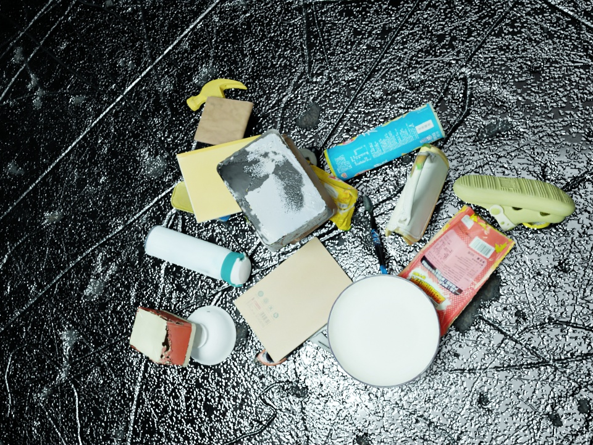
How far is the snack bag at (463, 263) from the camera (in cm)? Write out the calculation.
Edge pixels: (514, 242), (440, 335)
Actual span across the view ≈ 20.5 cm
Span in the image = sqrt((514 - 440)^2 + (335 - 242)^2) = 119 px
Focal length ≈ 570 px
Depth = focal length * actual span / span in the image = 570 * 20.5 / 119 = 98.2 cm
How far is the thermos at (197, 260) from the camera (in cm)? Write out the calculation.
Edge pixels: (147, 236), (249, 274)
Actual span across the view ≈ 22.3 cm
Span in the image = sqrt((249 - 147)^2 + (274 - 236)^2) = 109 px
Depth = focal length * actual span / span in the image = 570 * 22.3 / 109 = 116.6 cm
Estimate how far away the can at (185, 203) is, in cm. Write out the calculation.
Edge pixels: (174, 186), (225, 222)
Actual span across the view ≈ 12.6 cm
Span in the image = sqrt((225 - 174)^2 + (222 - 186)^2) = 62 px
Depth = focal length * actual span / span in the image = 570 * 12.6 / 62 = 115.8 cm
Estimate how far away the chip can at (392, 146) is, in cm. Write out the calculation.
Edge pixels: (330, 169), (439, 119)
Actual span across the view ≈ 22.2 cm
Span in the image = sqrt((439 - 330)^2 + (169 - 119)^2) = 120 px
Depth = focal length * actual span / span in the image = 570 * 22.2 / 120 = 105.5 cm
